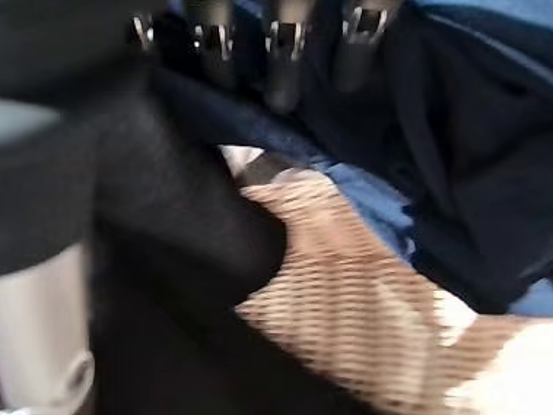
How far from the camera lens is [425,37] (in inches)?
5.64

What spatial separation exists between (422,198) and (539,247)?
1.74 inches

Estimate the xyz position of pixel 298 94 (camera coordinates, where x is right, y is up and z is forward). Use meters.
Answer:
(0.008, 0.042, 0.174)

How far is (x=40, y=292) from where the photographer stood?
0.10 m

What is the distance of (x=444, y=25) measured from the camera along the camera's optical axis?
0.14 metres

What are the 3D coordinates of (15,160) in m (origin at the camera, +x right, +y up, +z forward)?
(-0.041, 0.007, 0.068)

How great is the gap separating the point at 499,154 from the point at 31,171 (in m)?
0.13

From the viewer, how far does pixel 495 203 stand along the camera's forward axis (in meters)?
0.16

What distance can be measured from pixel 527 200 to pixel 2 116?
0.488 feet

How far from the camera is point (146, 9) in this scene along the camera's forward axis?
0.07 meters

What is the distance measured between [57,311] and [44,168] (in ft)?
0.16

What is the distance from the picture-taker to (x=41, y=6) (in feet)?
0.18

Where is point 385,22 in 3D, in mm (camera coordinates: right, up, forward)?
(30, 52, 133)

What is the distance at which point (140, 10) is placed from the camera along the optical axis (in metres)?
0.07

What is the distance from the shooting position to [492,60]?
0.14 m

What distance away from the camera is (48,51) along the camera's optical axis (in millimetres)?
61

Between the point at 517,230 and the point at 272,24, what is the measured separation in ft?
0.34
